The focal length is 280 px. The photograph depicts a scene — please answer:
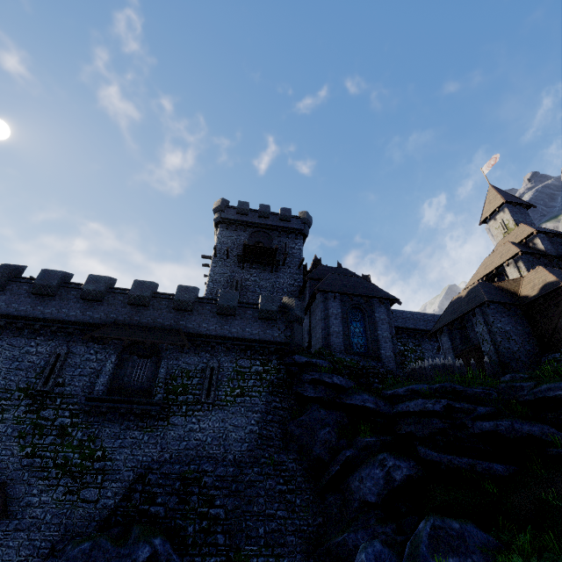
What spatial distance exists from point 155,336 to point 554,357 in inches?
1015

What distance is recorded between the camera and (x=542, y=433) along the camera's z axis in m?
12.4

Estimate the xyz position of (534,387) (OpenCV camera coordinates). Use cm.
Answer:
(1224, 516, 1358)

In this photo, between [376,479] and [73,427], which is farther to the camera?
[73,427]

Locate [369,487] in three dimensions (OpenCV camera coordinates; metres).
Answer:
(4.19, 9.81, 13.34)

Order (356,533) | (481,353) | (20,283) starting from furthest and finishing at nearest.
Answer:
(481,353), (20,283), (356,533)

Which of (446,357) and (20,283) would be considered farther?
(446,357)

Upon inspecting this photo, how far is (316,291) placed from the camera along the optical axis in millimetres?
22078

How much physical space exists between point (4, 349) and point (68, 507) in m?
9.90

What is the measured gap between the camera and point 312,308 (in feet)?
81.3

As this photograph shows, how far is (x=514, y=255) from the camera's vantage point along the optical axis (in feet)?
83.4

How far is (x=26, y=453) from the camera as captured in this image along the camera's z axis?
14711mm

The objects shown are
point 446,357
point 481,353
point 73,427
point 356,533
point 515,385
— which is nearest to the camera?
point 356,533

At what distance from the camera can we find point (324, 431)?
16172 mm

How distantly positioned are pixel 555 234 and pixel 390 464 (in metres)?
28.5

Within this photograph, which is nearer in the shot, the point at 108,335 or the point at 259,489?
the point at 259,489

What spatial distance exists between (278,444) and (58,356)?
14.4 meters

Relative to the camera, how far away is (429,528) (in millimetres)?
9906

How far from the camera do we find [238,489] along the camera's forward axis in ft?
49.4

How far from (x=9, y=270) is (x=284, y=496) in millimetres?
22526

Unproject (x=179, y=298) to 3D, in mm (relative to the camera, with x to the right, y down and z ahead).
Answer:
(-7089, 1197, 19641)

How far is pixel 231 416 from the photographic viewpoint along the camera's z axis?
17.2 meters

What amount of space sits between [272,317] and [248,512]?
1102 cm
